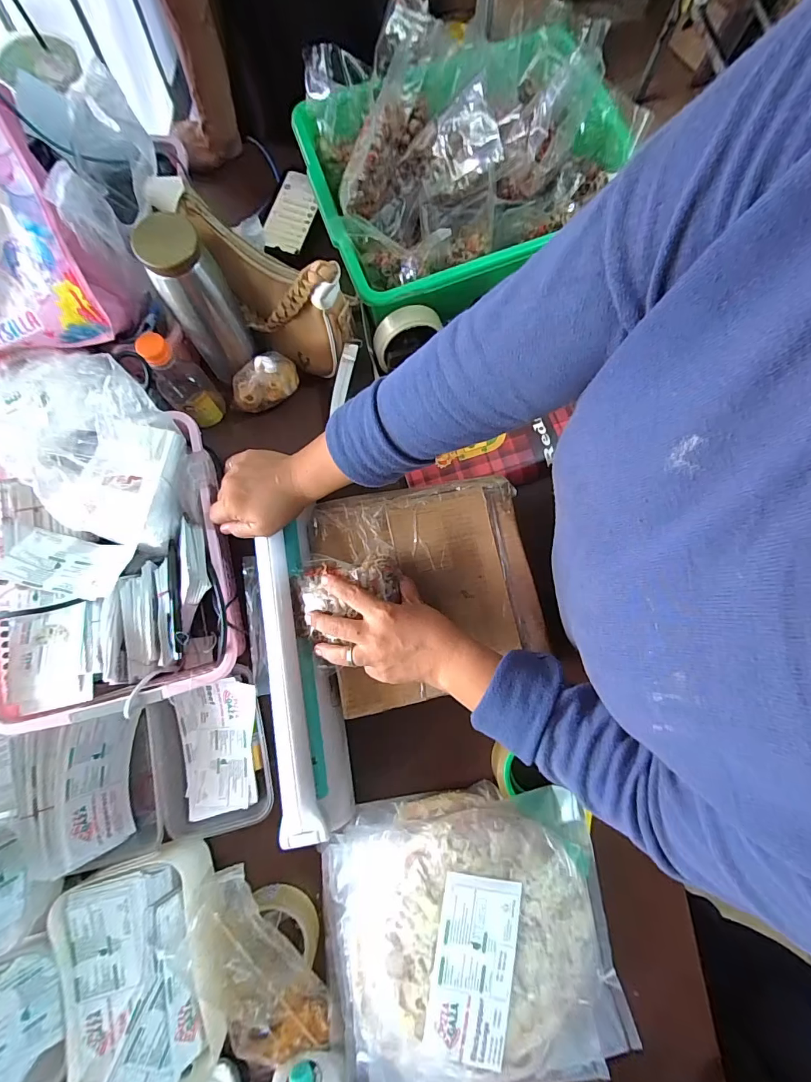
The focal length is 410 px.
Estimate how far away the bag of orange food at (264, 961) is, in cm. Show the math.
Edge pixels: (205, 880), (325, 1049)
Real span: about 20.7 cm
Span in pixels = sqrt((325 - 205)^2 + (1049 - 880)^2) = 207 px
Distance = focal length * real span / span in pixels = 410 * 20.7 / 207 = 41.0 cm
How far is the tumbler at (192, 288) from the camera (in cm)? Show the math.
Edge pixels: (148, 215), (241, 369)
Real span: about 20.8 cm
Span in pixels = sqrt((241 - 148)^2 + (369 - 215)^2) = 180 px
Distance = focal length * real span / span in pixels = 410 * 20.8 / 180 = 47.4 cm
